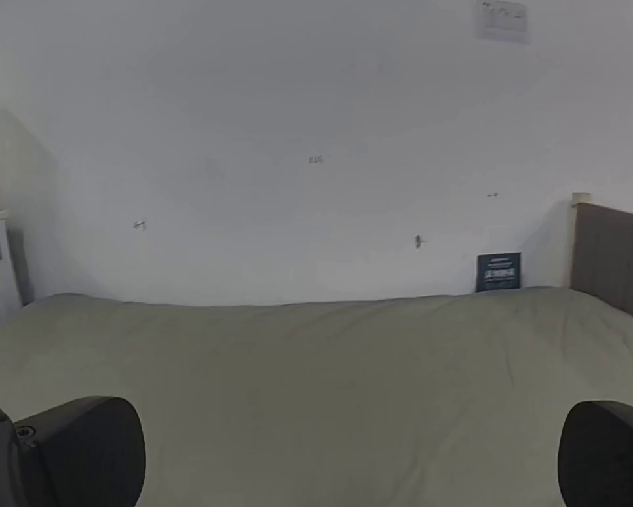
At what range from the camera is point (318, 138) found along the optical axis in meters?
1.166

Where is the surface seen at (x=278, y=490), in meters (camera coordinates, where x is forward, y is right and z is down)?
(0.487, -0.064, 0.353)

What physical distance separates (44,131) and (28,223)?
38.8cm

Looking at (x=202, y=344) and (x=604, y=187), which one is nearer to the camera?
(x=202, y=344)

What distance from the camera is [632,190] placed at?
45.62 inches

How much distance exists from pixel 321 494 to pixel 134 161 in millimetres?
1181

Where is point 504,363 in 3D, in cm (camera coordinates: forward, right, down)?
(75.5, 41.9, 25.9)

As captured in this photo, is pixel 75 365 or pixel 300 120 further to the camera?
pixel 300 120

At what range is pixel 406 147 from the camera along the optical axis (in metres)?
1.164

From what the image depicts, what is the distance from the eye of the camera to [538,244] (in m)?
1.226

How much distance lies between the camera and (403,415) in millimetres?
638

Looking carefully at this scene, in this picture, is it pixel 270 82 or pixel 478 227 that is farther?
pixel 478 227

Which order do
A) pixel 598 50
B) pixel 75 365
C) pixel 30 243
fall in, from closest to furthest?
1. pixel 75 365
2. pixel 598 50
3. pixel 30 243

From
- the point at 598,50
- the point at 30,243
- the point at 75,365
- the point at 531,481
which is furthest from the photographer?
the point at 30,243

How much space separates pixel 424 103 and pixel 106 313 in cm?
126.3

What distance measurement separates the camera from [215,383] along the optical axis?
0.772m

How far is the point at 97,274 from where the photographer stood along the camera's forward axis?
4.304ft

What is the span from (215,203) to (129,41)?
688 mm

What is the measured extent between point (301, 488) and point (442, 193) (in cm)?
100.5

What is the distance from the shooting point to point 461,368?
0.761 meters

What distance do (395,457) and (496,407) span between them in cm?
22.8

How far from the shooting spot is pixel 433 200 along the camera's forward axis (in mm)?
1202

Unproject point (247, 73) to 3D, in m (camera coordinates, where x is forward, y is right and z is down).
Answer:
(1.121, -0.239, -0.585)
